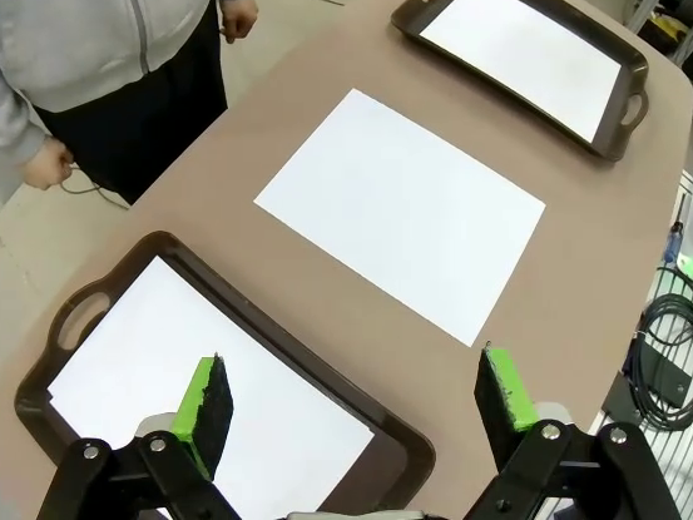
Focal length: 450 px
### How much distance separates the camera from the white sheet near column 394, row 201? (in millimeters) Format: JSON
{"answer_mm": 535}

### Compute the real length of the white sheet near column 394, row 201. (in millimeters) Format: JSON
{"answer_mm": 300}

